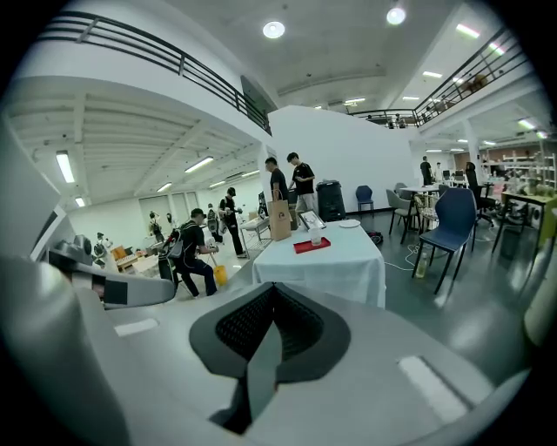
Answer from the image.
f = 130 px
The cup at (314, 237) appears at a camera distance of 0.69 meters.
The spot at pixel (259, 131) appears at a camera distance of 2.97 meters.
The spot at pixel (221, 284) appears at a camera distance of 1.86 meters.
